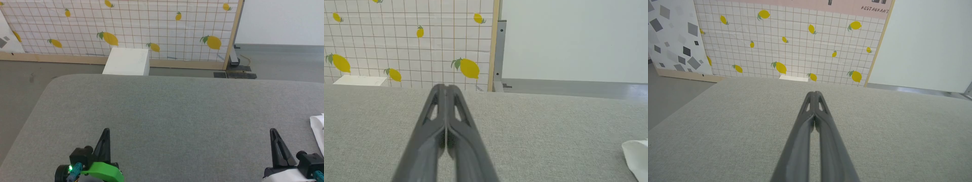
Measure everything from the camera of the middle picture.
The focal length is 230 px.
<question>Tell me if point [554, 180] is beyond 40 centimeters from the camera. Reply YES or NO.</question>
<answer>NO</answer>
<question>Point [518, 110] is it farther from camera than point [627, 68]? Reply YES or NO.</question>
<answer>NO</answer>
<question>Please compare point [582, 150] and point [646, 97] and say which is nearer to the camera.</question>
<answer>Point [582, 150] is closer to the camera.</answer>
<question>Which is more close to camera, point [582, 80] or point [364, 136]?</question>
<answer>point [364, 136]</answer>
